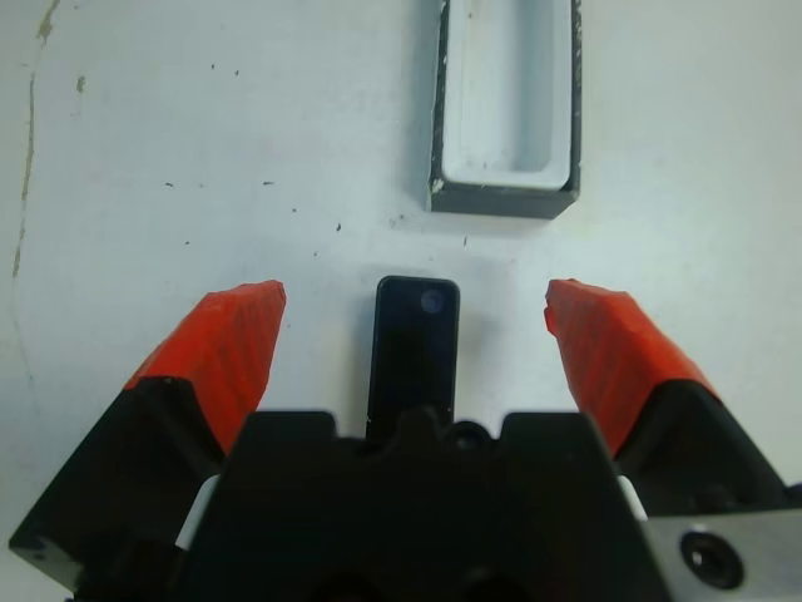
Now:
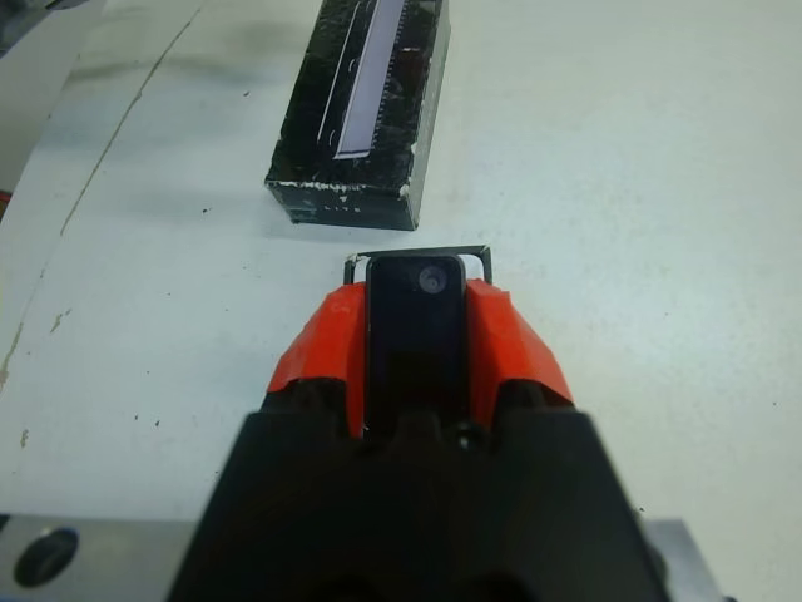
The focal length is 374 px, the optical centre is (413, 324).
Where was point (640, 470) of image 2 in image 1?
[672, 144]
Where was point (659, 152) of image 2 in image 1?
out of view
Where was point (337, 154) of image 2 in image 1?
out of view
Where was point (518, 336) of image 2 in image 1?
moved
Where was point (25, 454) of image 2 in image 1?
[84, 100]
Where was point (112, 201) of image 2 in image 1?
out of view
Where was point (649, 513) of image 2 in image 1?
[674, 174]
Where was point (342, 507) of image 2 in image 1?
on the gripper
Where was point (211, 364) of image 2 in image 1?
[289, 24]
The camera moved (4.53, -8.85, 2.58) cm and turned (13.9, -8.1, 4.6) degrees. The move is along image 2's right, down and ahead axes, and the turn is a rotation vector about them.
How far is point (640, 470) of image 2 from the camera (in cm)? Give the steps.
Same point in image 1: (672, 144)
Lens distortion: small
Corrected for the turn = (672, 144) rotated by (-13.9, 8.1, -4.6) degrees = (717, 211)
Disparity in y = 211 − 470 = -259 px
Pixels from centre = 211 − 324 = -113 px
Depth = (focal length × move down − pixels from centre × move ahead) / disparity = (374 × (-8.85) − (-113) × 2.58) / (-259) = (-3309.9 − (-291.54)) / (-259) = -3018.36 / (-259) = 11.7 cm
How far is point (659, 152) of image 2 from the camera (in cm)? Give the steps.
Same point in image 1: out of view, so can't triangulate
Estimated depth ≈ 14.9 cm
